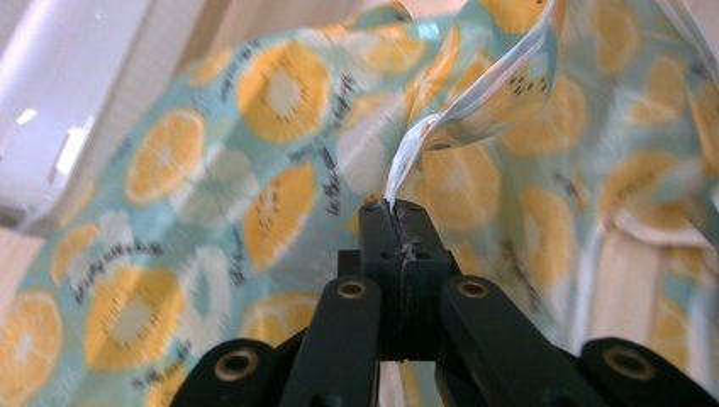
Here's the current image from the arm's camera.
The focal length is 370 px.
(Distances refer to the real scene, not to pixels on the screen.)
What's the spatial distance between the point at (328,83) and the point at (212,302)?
Straight line: 11.5 centimetres.
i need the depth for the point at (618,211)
Looks like 16.7 centimetres.
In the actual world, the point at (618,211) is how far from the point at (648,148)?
It's about 3.1 centimetres.
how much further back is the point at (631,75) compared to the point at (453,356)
The gap is 10.1 centimetres.
